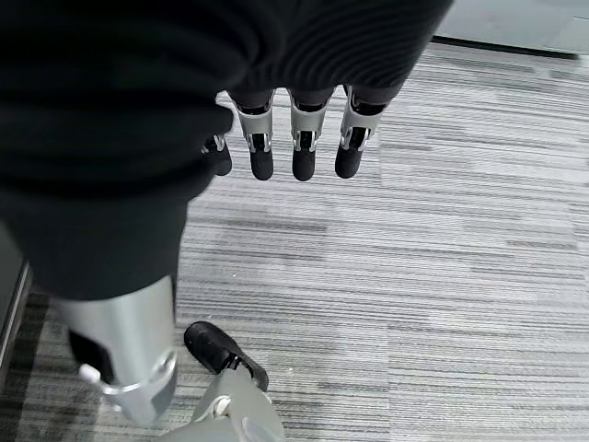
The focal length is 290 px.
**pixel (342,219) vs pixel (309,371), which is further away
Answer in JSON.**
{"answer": "pixel (342,219)"}

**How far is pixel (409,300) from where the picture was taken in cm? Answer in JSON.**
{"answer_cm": 59.9}

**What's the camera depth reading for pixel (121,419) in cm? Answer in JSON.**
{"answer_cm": 52.6}

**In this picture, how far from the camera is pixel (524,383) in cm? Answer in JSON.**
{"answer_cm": 55.8}

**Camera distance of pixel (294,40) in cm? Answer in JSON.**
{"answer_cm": 6.4}

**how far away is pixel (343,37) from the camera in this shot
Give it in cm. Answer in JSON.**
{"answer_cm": 6.6}

